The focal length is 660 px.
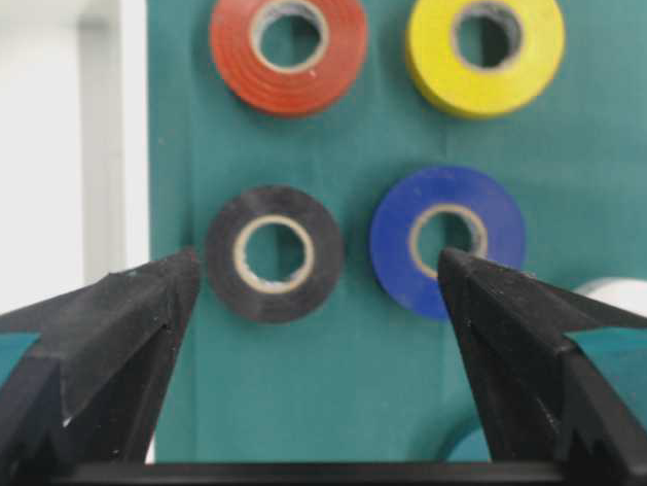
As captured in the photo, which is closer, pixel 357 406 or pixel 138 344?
pixel 138 344

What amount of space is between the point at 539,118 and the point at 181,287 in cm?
24.6

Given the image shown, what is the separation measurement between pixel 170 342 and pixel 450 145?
226mm

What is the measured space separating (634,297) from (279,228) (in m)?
0.18

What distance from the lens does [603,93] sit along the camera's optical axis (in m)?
0.34

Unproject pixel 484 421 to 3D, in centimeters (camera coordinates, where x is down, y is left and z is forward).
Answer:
(3.6, -3.3, 13.4)

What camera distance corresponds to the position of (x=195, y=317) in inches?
13.02

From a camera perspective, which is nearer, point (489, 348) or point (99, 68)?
point (489, 348)

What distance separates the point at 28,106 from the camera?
323 millimetres

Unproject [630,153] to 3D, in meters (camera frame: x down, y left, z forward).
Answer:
(-0.046, -0.158, 0.338)

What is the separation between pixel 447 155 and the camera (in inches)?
13.16

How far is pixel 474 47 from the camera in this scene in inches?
13.12

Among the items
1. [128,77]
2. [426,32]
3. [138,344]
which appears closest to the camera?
[138,344]

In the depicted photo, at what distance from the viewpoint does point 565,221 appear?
0.34 m

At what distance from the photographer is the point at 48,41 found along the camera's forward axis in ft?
1.06

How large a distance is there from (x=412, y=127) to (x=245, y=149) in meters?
0.09

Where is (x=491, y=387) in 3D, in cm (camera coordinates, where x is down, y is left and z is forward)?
(2.9, -3.4, 13.3)

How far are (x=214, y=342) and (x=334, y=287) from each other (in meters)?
0.07

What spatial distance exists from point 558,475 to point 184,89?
0.931 ft

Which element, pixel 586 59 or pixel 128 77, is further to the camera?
pixel 586 59

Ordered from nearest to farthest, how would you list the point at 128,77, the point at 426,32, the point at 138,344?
the point at 138,344 → the point at 128,77 → the point at 426,32

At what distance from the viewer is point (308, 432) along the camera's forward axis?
1.097ft

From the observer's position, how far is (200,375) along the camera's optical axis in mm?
332
